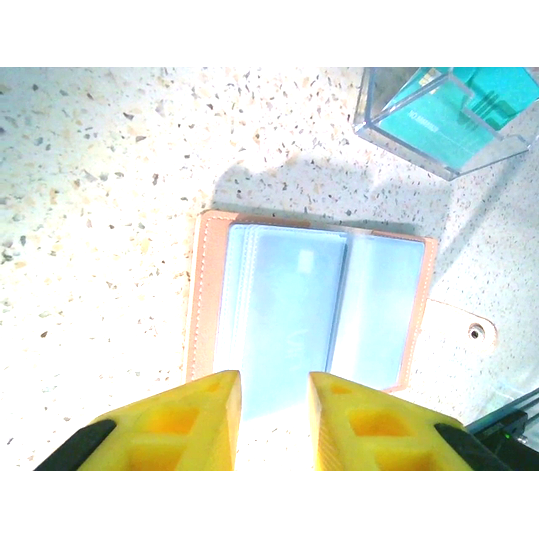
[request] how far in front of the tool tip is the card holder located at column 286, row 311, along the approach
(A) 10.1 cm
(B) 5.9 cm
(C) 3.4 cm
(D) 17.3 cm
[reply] (B) 5.9 cm
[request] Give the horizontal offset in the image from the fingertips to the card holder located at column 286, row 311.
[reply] right by 0.6 cm
